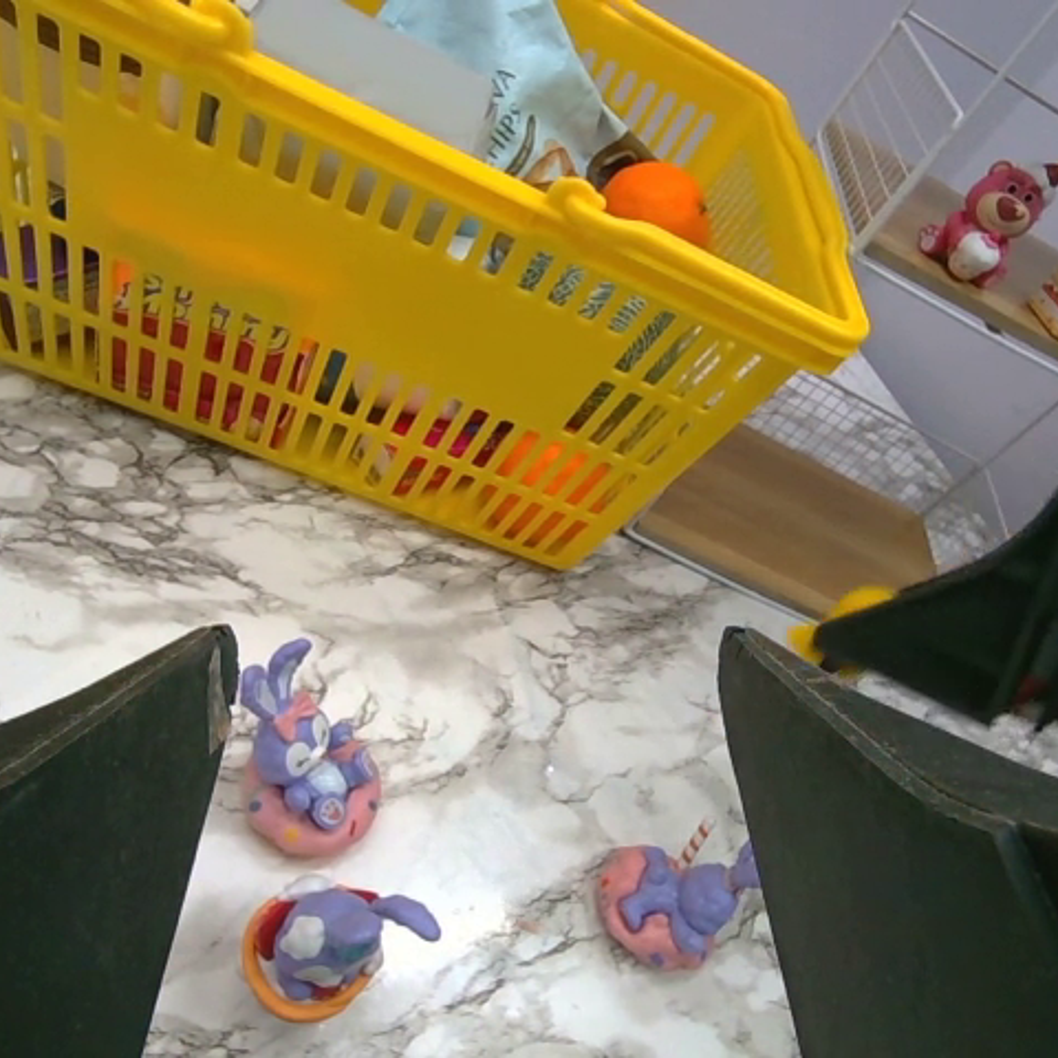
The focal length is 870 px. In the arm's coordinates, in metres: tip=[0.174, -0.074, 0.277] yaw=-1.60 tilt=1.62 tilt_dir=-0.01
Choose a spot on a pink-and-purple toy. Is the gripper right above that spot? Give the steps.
Pink-and-purple toy: pixel (664, 904)
Spot straight below the gripper: (213, 1020)
Offset right in the image ≈ 0.191 m
Offset up in the image ≈ 0.062 m
Image right, in the arm's axes = (cos(yaw), sin(yaw)) = (cos(-1.60), sin(-1.60)) = (-0.029, -1.000)
Image up, in the arm's axes = (-sin(yaw), cos(yaw)) = (1.000, -0.029)
Move = offset right * image right + offset up * image up = 0.191 * (-0.029, -1.000) + 0.062 * (1.000, -0.029) = (0.056, -0.193) m
New position = tip + move = (0.174, -0.074) + (0.056, -0.193) = (0.230, -0.267) m
Length of the move = sqrt(0.056^2 + (-0.193)^2) = 0.201 m
Lined up (within 0.02 m)? 0.201 >= 0.02, so no
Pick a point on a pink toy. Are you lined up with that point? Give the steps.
Pink toy: pixel (1012, 197)
Spot straight below the gripper: (213, 1020)
Offset right in the image ≈ 0.275 m
Offset up in the image ≈ 0.338 m
Image right, in the arm's axes = (cos(yaw), sin(yaw)) = (cos(-1.60), sin(-1.60)) = (-0.029, -1.000)
Image up, in the arm's axes = (-sin(yaw), cos(yaw)) = (1.000, -0.029)
Move = offset right * image right + offset up * image up = 0.275 * (-0.029, -1.000) + 0.338 * (1.000, -0.029) = (0.330, -0.285) m
New position = tip + move = (0.174, -0.074) + (0.330, -0.285) = (0.504, -0.359) m
Length of the move = sqrt(0.330^2 + (-0.285)^2) = 0.436 m
Lined up (within 0.02 m)? 0.436 >= 0.02, so no
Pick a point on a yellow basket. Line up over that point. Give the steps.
Yellow basket: pixel (175, 230)
Spot straight below the gripper: (213, 1020)
Offset right in the image ≈ -0.104 m
Offset up in the image ≈ 0.273 m
Image right, in the arm's axes = (cos(yaw), sin(yaw)) = (cos(-1.60), sin(-1.60)) = (-0.029, -1.000)
Image up, in the arm's axes = (-sin(yaw), cos(yaw)) = (1.000, -0.029)
Move = offset right * image right + offset up * image up = -0.104 * (-0.029, -1.000) + 0.273 * (1.000, -0.029) = (0.276, 0.096) m
New position = tip + move = (0.174, -0.074) + (0.276, 0.096) = (0.450, 0.022) m
Length of the move = sqrt(0.276^2 + 0.096^2) = 0.292 m
Already lined up (within 0.02 m)? 0.292 >= 0.02, so no
